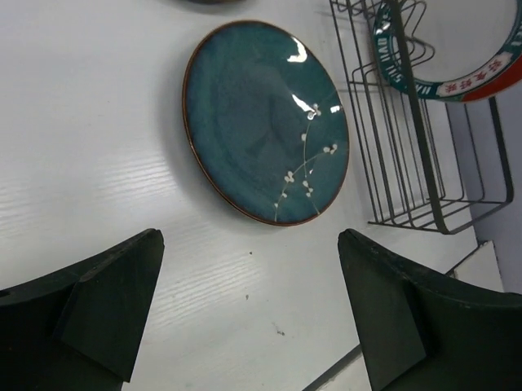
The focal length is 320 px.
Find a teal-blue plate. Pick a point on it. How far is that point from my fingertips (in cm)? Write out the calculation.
Where the fingertips would meet: pixel (250, 235), depth ≈ 14.9 cm
Teal-blue plate: pixel (265, 120), depth ≈ 34.3 cm
Forward = object depth − fingertip depth = 34.3 − 14.9 = 19.4 cm
Right of the fingertips ≈ 0.8 cm
Down from the fingertips ≈ -10.2 cm
Total distance = √(forward² + right² + down²) = √(19.4² + 0.8² + (-10.2)²) = 21.9 cm
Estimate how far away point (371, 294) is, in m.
0.109
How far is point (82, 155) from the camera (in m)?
0.241
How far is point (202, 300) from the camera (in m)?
0.286
